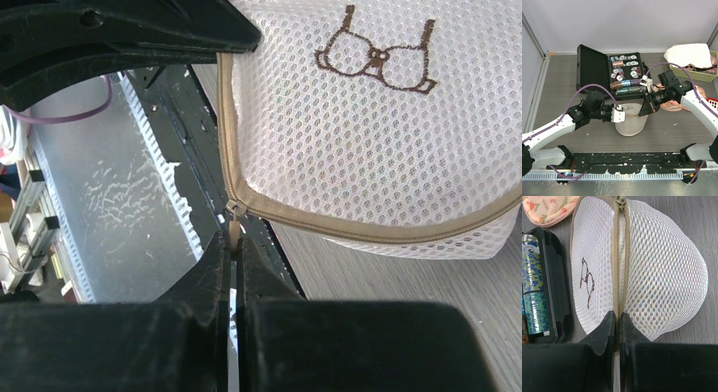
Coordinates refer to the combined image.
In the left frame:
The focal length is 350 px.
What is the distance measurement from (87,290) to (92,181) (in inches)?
8.90

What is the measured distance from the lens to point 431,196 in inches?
5.75

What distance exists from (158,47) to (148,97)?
1.093 ft

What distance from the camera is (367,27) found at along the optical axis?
0.16 metres

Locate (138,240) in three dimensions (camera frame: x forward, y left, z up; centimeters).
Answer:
(53.3, 18.9, -6.8)

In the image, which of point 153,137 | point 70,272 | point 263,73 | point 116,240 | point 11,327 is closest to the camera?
point 11,327

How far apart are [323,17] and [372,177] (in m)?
0.08

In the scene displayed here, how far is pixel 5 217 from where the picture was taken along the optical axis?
2918 mm

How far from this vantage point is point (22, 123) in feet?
2.35

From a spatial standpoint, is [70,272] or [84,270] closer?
[84,270]

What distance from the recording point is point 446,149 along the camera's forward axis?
0.15m

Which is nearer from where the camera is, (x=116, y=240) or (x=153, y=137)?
(x=153, y=137)

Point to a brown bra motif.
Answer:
[377,54]

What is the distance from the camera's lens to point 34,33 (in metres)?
0.13

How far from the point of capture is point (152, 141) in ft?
1.57

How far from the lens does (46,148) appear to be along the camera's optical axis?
2.362 ft

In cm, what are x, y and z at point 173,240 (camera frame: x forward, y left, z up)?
(47.6, 12.0, -6.1)

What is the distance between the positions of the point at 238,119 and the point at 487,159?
105 mm
